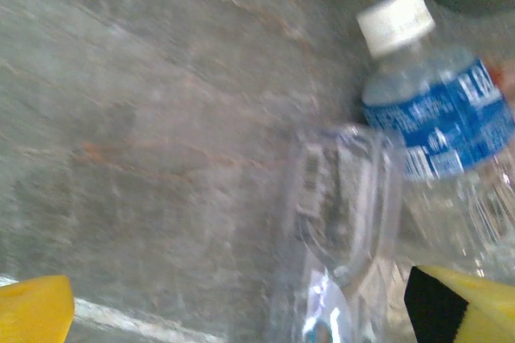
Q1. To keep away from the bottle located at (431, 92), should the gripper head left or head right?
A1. Left

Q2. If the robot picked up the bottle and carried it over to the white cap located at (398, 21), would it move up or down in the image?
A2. Up

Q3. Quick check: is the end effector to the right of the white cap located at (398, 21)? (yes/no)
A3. No

